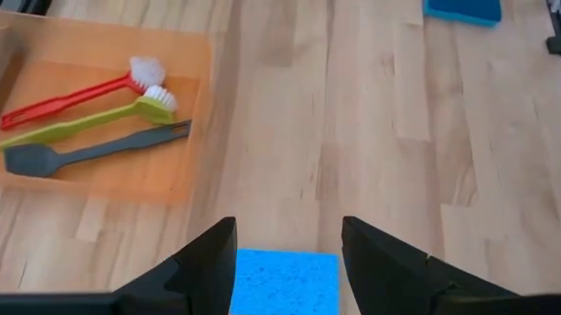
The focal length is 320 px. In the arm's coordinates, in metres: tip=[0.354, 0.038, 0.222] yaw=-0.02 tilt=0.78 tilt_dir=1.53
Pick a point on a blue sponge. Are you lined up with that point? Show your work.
Blue sponge: pixel (287, 288)
Where the gripper would land, going straight down: (269, 291)
Gap right in the picture ≈ 0.018 m
Gap up in the picture ≈ 0.003 m
Picture right, in the arm's axes = (cos(yaw), sin(yaw)) = (cos(-0.02), sin(-0.02)) = (1.000, -0.020)
Picture up, in the arm's axes = (-sin(yaw), cos(yaw)) = (0.020, 1.000)
Move = gap right * picture right + gap up * picture up = 0.018 * (1.000, -0.020) + 0.003 * (0.020, 1.000) = (0.018, 0.003) m
Goal = tip + move = (0.354, 0.038) + (0.018, 0.003) = (0.372, 0.041) m
Distance to move = sqrt(0.018^2 + 0.003^2) = 0.018 m
Lined up (within 0.02 m)? 0.018 < 0.02, so yes
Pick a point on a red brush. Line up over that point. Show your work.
Red brush: pixel (144, 76)
Where the gripper would land, going straight down: (269, 291)
Gap right in the picture ≈ -0.141 m
Gap up in the picture ≈ 0.225 m
Picture right, in the arm's axes = (cos(yaw), sin(yaw)) = (cos(-0.02), sin(-0.02)) = (1.000, -0.020)
Picture up, in the arm's axes = (-sin(yaw), cos(yaw)) = (0.020, 1.000)
Move = gap right * picture right + gap up * picture up = -0.141 * (1.000, -0.020) + 0.225 * (0.020, 1.000) = (-0.136, 0.228) m
Goal = tip + move = (0.354, 0.038) + (-0.136, 0.228) = (0.218, 0.266) m
Distance to move = sqrt((-0.136)^2 + 0.228^2) = 0.265 m
Lined up before moving (within 0.02 m)? 0.265 >= 0.02, so no
